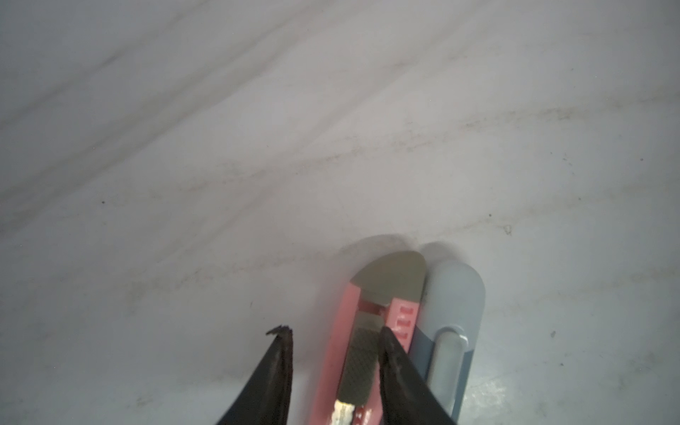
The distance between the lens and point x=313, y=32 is 0.12 m.
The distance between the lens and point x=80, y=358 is 0.11 m.
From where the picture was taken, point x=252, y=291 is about 0.11 m away.
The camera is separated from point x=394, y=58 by 0.12 m.
